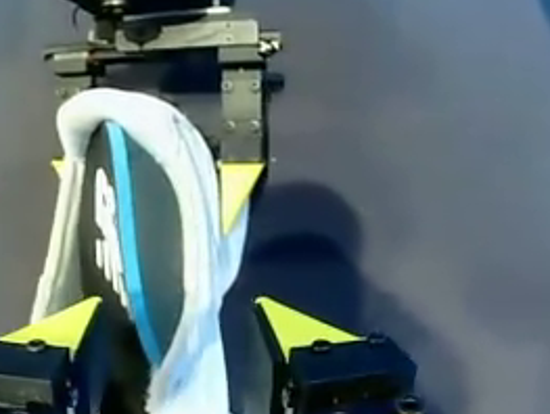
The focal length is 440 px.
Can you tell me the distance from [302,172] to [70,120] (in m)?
0.15

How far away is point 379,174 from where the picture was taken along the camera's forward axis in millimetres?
271

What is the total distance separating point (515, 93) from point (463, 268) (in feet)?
0.42

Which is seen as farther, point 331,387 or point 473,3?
point 473,3

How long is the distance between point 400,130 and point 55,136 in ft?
0.77

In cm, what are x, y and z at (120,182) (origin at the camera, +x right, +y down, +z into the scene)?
(-5.4, -0.8, 14.9)

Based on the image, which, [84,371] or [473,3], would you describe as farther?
[473,3]

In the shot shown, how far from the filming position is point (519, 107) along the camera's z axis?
0.905ft

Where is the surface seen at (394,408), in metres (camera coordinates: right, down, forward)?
(0.024, 0.039, 0.077)

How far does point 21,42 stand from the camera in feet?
0.96

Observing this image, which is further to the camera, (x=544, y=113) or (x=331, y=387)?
(x=544, y=113)

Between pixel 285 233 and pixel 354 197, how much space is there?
47mm

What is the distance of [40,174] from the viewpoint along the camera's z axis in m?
0.28

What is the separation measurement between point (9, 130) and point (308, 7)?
24.0 centimetres

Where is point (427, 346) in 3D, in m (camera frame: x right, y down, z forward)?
(0.096, 0.086, 0.252)

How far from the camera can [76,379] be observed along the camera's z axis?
0.08 meters

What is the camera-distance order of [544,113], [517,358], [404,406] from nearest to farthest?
[404,406] < [517,358] < [544,113]

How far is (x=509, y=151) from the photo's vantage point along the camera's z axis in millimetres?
271

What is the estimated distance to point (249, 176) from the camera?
0.21 meters

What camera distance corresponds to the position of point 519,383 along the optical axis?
0.803ft

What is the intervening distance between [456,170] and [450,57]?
0.265ft

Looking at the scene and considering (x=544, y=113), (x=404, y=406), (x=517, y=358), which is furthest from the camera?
(x=544, y=113)

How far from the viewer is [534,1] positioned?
29.1 centimetres
